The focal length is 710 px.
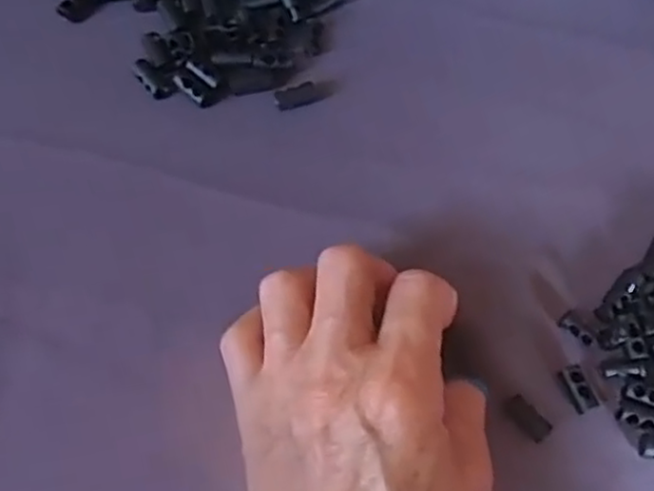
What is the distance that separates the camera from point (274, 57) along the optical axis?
0.32 meters

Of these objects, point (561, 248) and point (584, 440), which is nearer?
point (584, 440)

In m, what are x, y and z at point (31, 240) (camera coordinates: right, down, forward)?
(-0.122, -0.002, 0.302)

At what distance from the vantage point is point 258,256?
0.30m

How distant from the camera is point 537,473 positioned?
0.27 meters

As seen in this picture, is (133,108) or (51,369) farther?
(133,108)

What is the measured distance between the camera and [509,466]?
10.51 inches

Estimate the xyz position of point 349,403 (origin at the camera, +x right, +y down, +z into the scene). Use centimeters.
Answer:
(0.7, 5.0, 22.3)

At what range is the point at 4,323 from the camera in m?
0.29

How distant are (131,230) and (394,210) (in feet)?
0.36

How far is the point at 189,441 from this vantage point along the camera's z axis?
0.889 ft

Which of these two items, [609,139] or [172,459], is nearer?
[172,459]

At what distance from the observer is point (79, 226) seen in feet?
1.00

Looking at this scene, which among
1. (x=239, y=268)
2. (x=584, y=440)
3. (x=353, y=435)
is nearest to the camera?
(x=353, y=435)

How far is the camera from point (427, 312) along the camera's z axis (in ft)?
0.78

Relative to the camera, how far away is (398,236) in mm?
299

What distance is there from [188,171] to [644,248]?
0.20 m

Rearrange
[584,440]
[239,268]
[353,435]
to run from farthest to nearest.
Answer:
1. [239,268]
2. [584,440]
3. [353,435]

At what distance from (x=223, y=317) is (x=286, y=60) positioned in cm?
12.0

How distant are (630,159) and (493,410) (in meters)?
0.13

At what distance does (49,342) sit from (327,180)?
130 mm

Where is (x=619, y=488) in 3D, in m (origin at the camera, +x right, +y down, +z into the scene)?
(0.110, 0.092, 0.264)

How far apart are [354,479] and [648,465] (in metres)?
0.12
